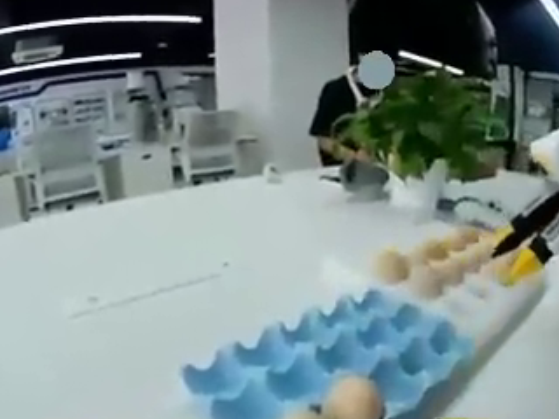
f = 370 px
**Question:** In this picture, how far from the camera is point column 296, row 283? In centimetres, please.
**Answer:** Approximately 48.6 centimetres.

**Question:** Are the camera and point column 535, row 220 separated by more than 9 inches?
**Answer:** yes

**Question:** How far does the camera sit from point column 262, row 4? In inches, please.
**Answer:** Depth: 122.3 inches.

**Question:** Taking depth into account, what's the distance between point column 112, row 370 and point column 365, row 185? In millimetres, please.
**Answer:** I get 832 millimetres.

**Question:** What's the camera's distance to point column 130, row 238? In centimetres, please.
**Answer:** 66.8 centimetres.

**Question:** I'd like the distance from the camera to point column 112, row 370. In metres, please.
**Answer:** I'd say 0.303 metres.

